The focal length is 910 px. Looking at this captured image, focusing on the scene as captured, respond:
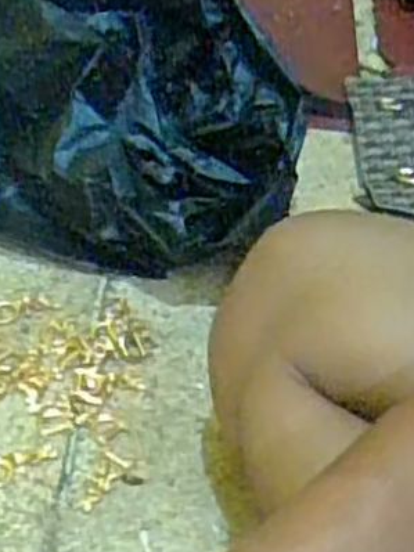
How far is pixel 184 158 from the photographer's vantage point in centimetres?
73.5

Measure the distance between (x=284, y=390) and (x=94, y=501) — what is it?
0.165m

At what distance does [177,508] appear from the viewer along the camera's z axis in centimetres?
53.7

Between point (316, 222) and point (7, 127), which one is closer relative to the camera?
point (316, 222)

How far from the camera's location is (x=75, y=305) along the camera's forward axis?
0.663 m

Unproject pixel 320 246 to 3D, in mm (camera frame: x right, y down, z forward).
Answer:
(58, -14, 482)

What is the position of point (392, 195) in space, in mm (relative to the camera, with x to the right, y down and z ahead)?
(155, -66, 797)

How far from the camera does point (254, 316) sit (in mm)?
451

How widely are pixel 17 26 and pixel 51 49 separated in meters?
0.033

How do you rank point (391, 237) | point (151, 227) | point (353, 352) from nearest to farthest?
1. point (353, 352)
2. point (391, 237)
3. point (151, 227)

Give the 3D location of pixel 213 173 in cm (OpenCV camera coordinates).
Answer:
(0.5, -7.9, 73.3)

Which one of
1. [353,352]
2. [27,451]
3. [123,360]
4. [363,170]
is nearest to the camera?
[353,352]

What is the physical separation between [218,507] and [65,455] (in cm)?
10.0

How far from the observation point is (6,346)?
0.621m

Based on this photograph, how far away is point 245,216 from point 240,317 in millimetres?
265

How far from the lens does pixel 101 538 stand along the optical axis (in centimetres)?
51.7

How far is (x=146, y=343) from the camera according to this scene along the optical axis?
637 millimetres

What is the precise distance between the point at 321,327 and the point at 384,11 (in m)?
0.735

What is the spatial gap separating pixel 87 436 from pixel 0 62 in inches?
14.02

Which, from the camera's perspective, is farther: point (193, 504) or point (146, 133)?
point (146, 133)

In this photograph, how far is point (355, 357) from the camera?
433 mm

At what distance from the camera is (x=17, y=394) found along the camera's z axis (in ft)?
1.930

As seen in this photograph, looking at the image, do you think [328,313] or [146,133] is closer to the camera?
[328,313]
